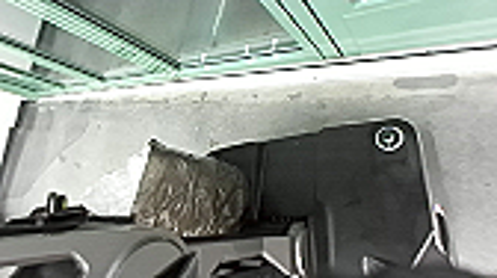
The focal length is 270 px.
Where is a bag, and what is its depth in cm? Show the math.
Location: (187, 193)
Endpoints: (142, 180), (245, 208)
Size in the image = √((245 − 142)² + (208 − 180)²) = 107 px
Real size ≈ 24.0 cm
Distance from the camera = focal length × real size / size in the image = 270 × 24.0 / 107 = 60.6 cm
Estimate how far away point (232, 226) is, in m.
0.614
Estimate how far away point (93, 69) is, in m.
1.768
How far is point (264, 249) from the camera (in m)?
0.488
